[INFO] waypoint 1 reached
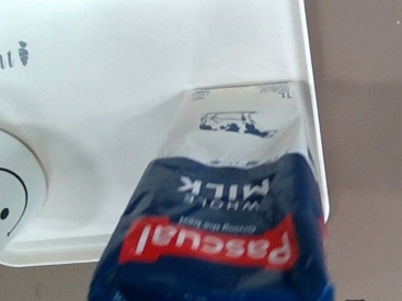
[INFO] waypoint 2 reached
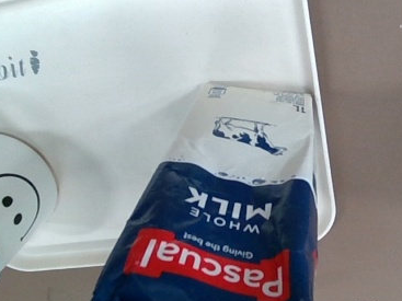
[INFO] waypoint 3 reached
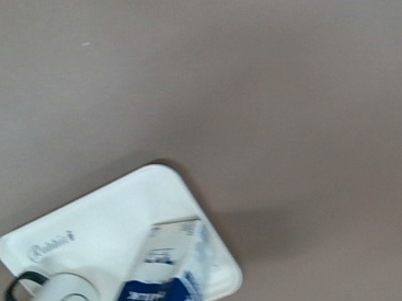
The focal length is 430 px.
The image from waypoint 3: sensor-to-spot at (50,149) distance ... 57.6 centimetres
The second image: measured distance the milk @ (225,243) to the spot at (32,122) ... 23.9 centimetres
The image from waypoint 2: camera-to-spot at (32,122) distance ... 33.9 centimetres
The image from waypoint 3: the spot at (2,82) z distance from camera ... 55.1 centimetres
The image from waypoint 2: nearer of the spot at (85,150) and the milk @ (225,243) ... the milk @ (225,243)
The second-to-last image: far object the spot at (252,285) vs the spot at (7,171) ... the spot at (7,171)
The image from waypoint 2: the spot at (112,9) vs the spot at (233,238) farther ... the spot at (112,9)
